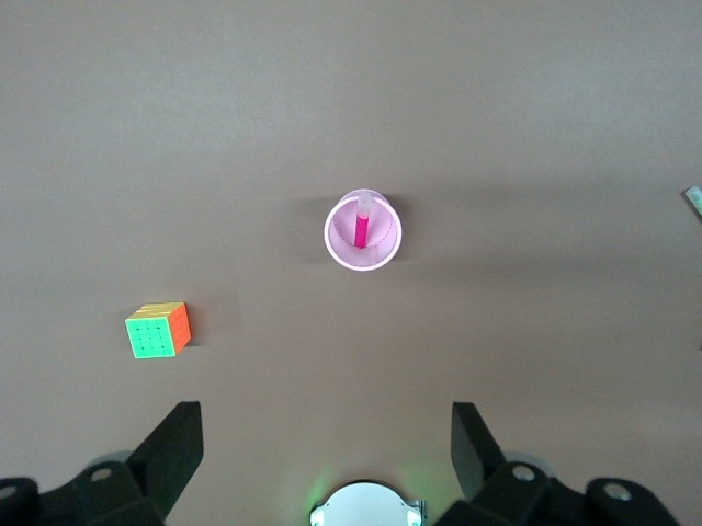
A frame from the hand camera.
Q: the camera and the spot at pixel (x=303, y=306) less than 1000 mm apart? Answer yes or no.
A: yes
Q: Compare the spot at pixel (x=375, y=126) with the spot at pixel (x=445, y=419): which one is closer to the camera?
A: Going with the spot at pixel (x=375, y=126).
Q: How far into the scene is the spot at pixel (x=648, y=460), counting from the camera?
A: That's 693 mm.
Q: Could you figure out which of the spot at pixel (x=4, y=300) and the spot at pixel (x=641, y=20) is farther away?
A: The spot at pixel (x=4, y=300) is farther.
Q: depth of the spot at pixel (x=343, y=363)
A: 654 mm.
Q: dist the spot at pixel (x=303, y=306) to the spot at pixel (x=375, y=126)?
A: Looks like 273 mm.
